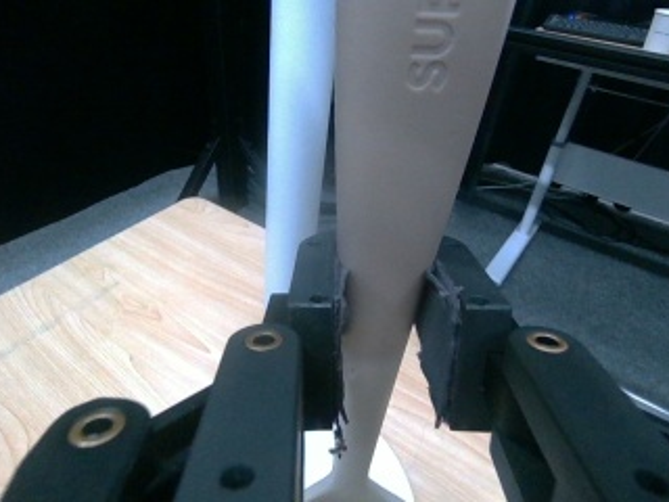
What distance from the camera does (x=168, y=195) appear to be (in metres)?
1.613

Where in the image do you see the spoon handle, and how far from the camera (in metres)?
(404, 157), 0.072 metres

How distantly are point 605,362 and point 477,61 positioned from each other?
137.5 cm

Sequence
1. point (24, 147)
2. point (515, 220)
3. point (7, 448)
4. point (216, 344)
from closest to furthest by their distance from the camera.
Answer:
point (7, 448) → point (216, 344) → point (24, 147) → point (515, 220)

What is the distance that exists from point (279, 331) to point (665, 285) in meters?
1.785

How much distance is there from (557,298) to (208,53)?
130.5 cm

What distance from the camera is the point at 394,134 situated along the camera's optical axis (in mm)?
70

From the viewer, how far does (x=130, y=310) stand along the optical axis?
49.3 centimetres

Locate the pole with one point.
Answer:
[302,126]

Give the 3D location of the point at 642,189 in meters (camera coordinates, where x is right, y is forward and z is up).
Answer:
(0.934, 1.369, 0.187)

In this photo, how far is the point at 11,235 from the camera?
4.285ft

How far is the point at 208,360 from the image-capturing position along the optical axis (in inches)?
17.58

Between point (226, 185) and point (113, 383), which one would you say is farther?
point (226, 185)

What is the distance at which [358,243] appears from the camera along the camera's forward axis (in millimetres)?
83

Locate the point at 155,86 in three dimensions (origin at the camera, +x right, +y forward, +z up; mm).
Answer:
(-574, 1450, 527)

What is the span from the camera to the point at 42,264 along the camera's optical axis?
1298 millimetres

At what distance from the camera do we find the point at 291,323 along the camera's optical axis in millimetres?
76

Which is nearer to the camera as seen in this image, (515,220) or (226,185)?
(226,185)

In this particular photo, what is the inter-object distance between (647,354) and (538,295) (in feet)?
1.034
